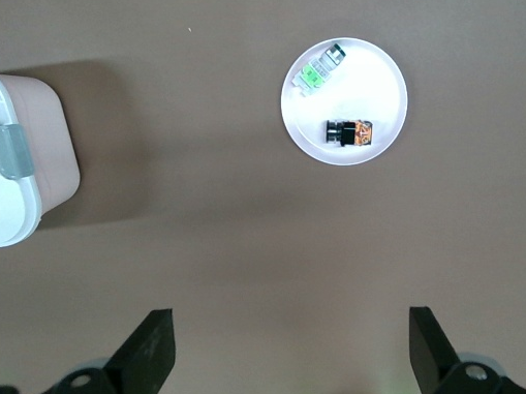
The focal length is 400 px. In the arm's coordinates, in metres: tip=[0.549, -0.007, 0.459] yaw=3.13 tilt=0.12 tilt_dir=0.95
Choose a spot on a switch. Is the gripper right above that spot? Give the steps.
Switch: at (351, 132)
Spot straight below the gripper: (328, 145)
Gap right in the picture ≈ 0.036 m
Gap up in the picture ≈ 0.020 m
Picture right, in the arm's axes = (cos(yaw), sin(yaw)) = (cos(3.13), sin(3.13)) = (-1.000, 0.012)
Picture up, in the arm's axes = (-sin(yaw), cos(yaw)) = (-0.012, -1.000)
Move = gap right × picture right + gap up × picture up = 0.036 × (-1.000, 0.012) + 0.020 × (-0.012, -1.000) = (-0.036, -0.020) m
New position = tip + move = (0.549, -0.007) + (-0.036, -0.020) = (0.513, -0.027) m
Distance to move = √((-0.036)² + (-0.020)²) = 0.041 m
Lined up (within 0.02 m)? 0.041 ≥ 0.02, so no
